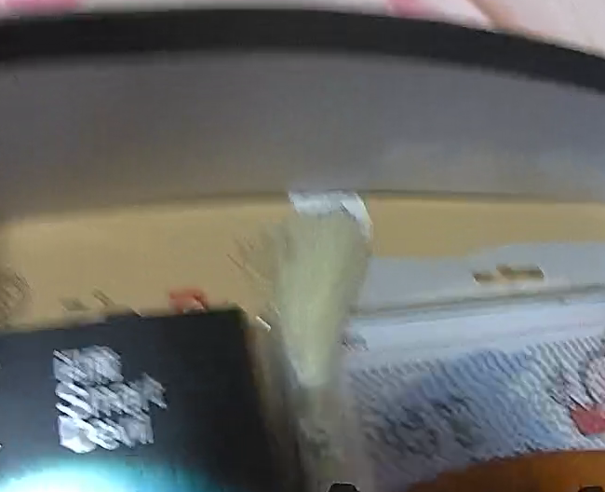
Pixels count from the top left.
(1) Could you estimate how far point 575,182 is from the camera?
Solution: 208 mm
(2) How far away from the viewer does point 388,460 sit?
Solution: 145 mm
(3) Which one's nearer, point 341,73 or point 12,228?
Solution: point 341,73
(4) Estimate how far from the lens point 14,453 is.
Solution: 124 mm
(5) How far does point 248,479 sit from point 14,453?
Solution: 62 mm
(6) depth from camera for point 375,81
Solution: 143 mm
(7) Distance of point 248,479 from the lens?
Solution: 134 mm
